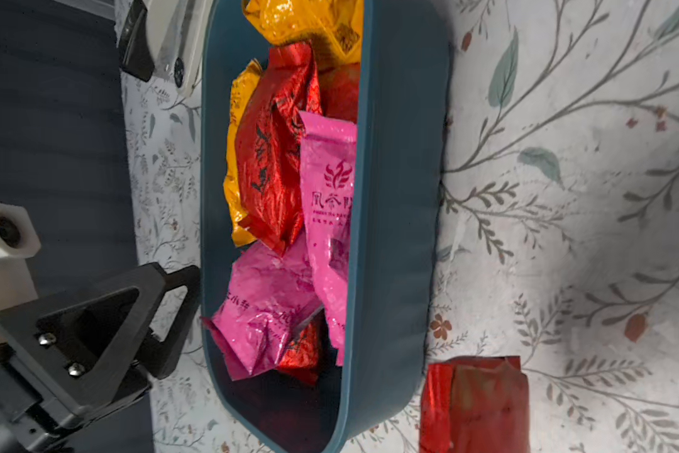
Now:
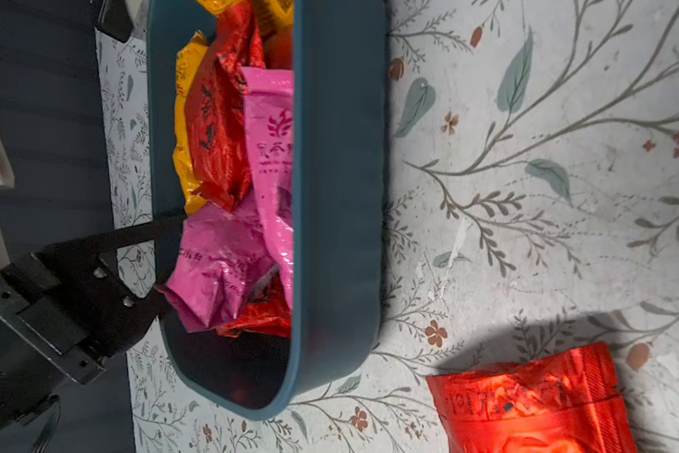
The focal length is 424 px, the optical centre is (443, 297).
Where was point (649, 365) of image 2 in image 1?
[646, 335]
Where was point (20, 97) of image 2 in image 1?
[51, 141]
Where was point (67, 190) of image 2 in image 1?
[93, 225]
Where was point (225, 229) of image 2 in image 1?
moved
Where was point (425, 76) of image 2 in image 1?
hidden
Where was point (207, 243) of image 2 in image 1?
moved
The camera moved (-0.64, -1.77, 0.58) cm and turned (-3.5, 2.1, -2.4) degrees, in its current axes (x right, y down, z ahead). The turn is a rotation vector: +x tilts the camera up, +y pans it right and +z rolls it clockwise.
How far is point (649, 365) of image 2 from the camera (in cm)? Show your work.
Match in image 1: (646, 335)
Lens distortion: small
Corrected for the turn = (646, 335) rotated by (3.5, -2.1, 2.4) degrees = (625, 317)
Shift in y = 317 − 365 = -48 px
Pixels from centre = 317 − 297 = 20 px
Depth = (focal length × move down − pixels from centre × move ahead) ÷ shift = (424 × (-1.77) − 20 × 0.58) ÷ (-48) = (-750.48 − 11.6) ÷ (-48) = -762.08 ÷ (-48) = 15.9 cm
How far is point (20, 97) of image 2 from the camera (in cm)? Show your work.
Match in image 1: (51, 141)
Lens distortion: small, but non-square pixels can throw off triangulation
Estimated depth ≈ 53.2 cm
